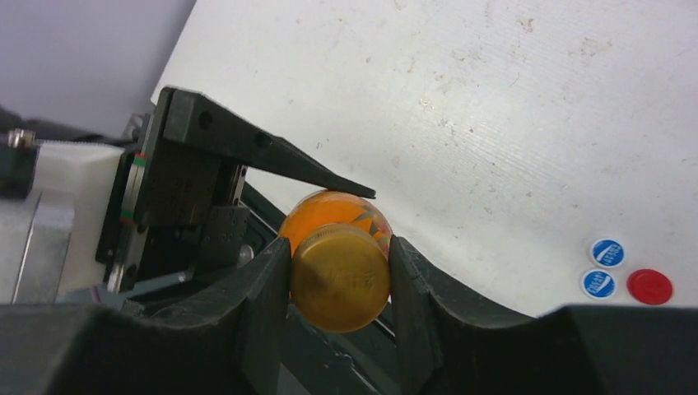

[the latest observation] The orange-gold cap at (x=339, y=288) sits 129 millimetres from the camera.
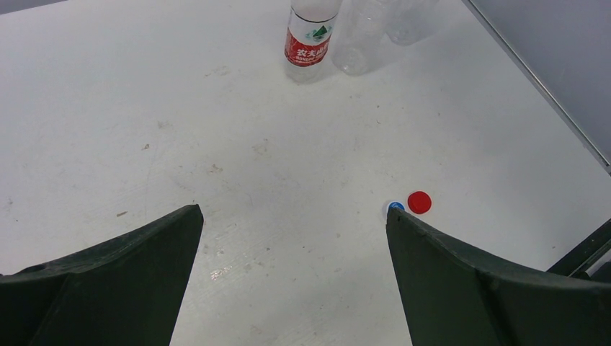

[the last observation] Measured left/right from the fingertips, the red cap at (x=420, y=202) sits 170 millimetres right.
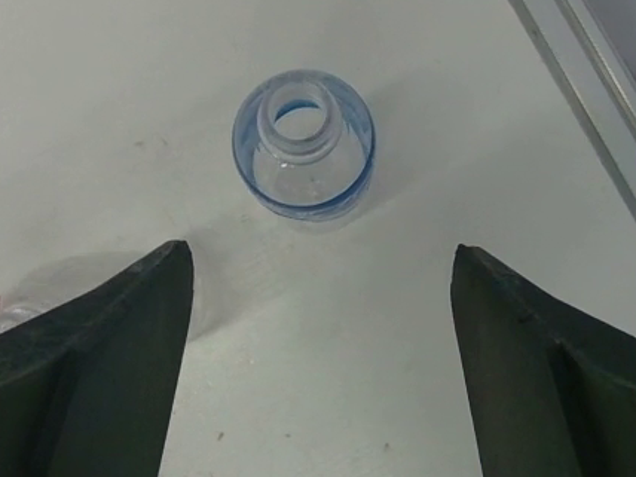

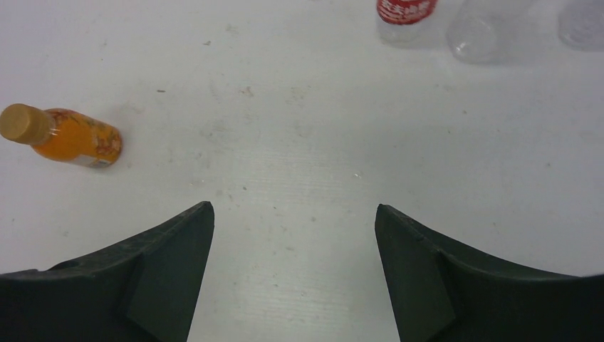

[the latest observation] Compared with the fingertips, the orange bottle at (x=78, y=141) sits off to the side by 254 millimetres left.
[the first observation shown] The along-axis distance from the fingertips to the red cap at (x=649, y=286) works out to 63 millimetres.
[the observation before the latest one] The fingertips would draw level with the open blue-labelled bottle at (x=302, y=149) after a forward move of 82 millimetres.
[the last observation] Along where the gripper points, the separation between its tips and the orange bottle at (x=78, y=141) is 174 millimetres.
